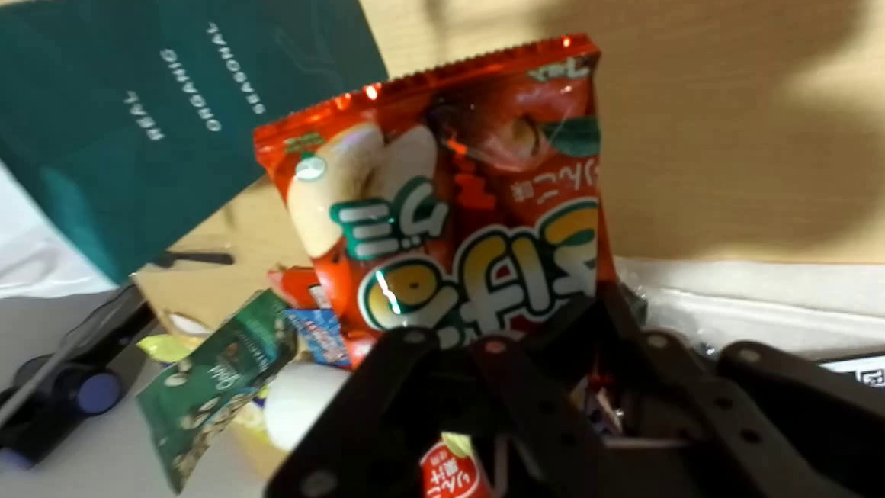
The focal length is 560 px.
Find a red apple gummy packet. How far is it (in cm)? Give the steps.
Location: (435, 169)
Opposite edges: (305, 247), (598, 169)
Apparent size = √((598 − 305)² + (247 − 169)²) = 303 px
Real size ≈ 7.8 cm
Depth = focal length × real size / apparent size = 560 × 7.8 / 303 = 14.4 cm
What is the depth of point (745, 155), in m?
0.384
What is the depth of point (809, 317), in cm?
43.4
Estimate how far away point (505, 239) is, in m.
0.146
